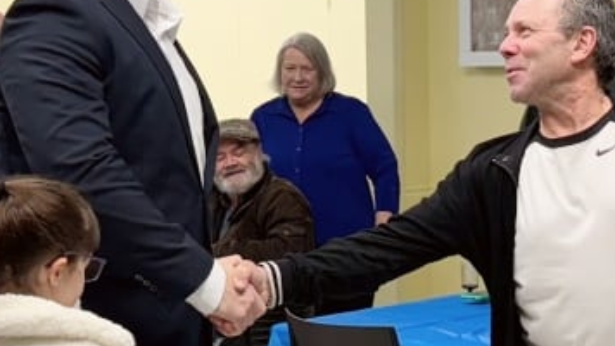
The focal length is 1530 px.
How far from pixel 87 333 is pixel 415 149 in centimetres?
478

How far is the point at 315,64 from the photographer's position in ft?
19.2

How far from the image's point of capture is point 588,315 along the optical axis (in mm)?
2538

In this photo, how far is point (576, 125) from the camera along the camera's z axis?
8.60ft

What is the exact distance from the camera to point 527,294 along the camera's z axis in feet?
8.58

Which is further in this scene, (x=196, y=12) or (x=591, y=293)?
(x=196, y=12)

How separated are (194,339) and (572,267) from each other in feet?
2.22

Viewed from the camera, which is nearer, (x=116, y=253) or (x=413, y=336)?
(x=116, y=253)

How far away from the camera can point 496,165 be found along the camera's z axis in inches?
105

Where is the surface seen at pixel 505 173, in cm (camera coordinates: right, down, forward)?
(34, 0, 265)

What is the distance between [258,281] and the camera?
2.56 m

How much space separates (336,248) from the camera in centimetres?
279

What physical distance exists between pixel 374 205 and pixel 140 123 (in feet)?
13.0

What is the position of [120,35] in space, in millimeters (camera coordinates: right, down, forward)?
(-267, -195, 2166)

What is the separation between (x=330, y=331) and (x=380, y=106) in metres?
2.78

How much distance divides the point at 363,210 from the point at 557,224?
11.1ft

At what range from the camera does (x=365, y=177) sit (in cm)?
594

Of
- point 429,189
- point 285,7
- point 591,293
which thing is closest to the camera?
point 591,293

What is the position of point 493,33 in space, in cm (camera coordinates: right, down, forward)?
(77, -58, 635)

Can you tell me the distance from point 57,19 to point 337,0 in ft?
21.3

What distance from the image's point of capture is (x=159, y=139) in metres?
2.18

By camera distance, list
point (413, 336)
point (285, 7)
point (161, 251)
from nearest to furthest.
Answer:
point (161, 251) < point (413, 336) < point (285, 7)

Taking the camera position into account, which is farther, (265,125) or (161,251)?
(265,125)
